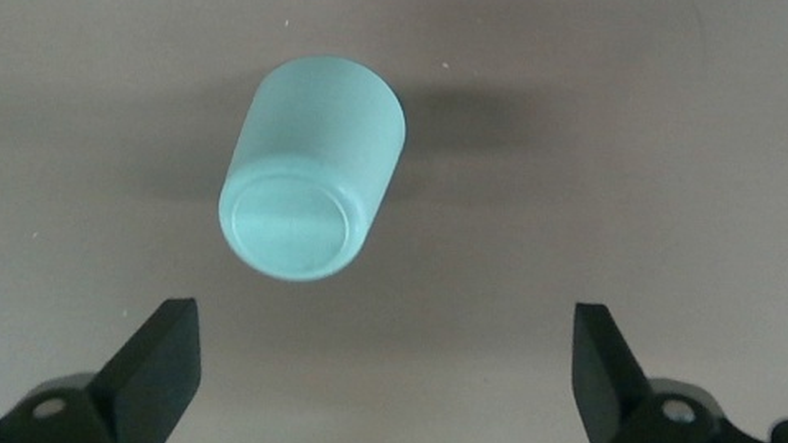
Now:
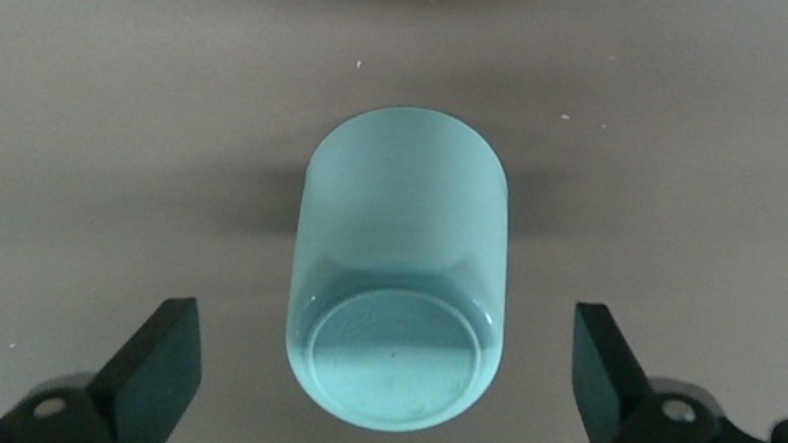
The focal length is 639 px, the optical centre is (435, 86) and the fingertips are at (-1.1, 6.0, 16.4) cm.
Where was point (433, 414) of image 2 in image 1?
[320, 266]
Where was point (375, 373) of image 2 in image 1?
[279, 237]
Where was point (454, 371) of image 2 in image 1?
[332, 236]
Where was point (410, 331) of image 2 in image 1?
[301, 208]
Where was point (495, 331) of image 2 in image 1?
[361, 214]
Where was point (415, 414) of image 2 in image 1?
[308, 266]
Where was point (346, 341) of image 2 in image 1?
[258, 214]
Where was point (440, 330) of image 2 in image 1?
[320, 207]
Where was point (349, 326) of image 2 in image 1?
[259, 203]
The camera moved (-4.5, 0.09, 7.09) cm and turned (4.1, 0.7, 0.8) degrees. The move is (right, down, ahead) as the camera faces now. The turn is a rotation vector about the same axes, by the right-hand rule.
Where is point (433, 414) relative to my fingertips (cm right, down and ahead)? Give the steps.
In image 1: (320, 266)
Lens distortion: small
Without the rotation = (320, 266) rotated by (-4.1, -0.7, -0.8) degrees = (312, 319)
Shift in x = 312 - 433 = -121 px
Pixels from centre = 312 - 435 = -123 px
Depth = (focal length * move right - pixels from centre * move ahead) / shift = (639 * (-4.5) - (-123) * 7.09) / (-121) = (-2875.5 - (-872.07)) / (-121) = -2003.43 / (-121) = 16.6 cm
Right of the camera = (x - centre x) * depth / focal length = (433 - 435) * 16.6 / 639 = -0.1 cm
Down from the camera = (y - centre y) * depth / focal length = (414 - 86) * 16.6 / 639 = 8.5 cm
From the fingertips = (right, down, depth) - fingertips = (-0.1, 8.5, 16.6) - (-1.1, 6.0, 16.4) = (1.0, 2.5, 0.2) cm
Is that point where the fingertips would close? no
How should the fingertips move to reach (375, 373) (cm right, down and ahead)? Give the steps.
In image 1: (279, 237)
Lens distortion: small
Without the rotation = (279, 237) rotated by (-4.1, -0.7, -0.8) degrees = (270, 289)
Shift in x = 270 - 375 = -105 px
Pixels from centre = 270 - 435 = -165 px
Depth = (focal length * move right - pixels from centre * move ahead) / shift = (639 * (-4.5) - (-165) * 7.09) / (-105) = (-2875.5 - (-1169.85)) / (-105) = -1705.65 / (-105) = 16.2 cm
Right of the camera = (x - centre x) * depth / focal length = (375 - 435) * 16.2 / 639 = -1.5 cm
Down from the camera = (y - centre y) * depth / focal length = (373 - 86) * 16.2 / 639 = 7.3 cm
From the fingertips = (right, down, depth) - fingertips = (-1.5, 7.3, 16.2) - (-1.1, 6.0, 16.4) = (-0.4, 1.3, -0.2) cm
Is that point where the fingertips would close? maybe
